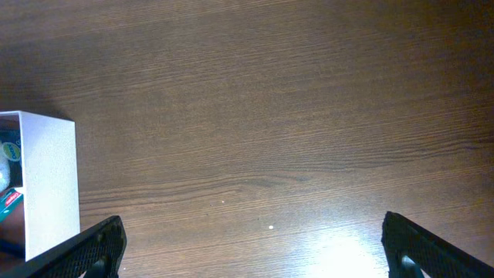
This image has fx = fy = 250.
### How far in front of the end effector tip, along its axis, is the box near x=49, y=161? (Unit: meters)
About 0.196 m

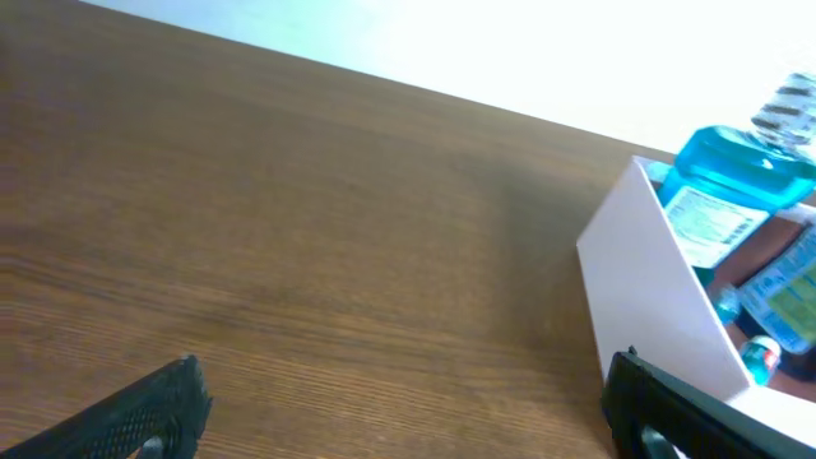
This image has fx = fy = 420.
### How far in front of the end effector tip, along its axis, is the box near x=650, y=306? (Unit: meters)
About 0.124 m

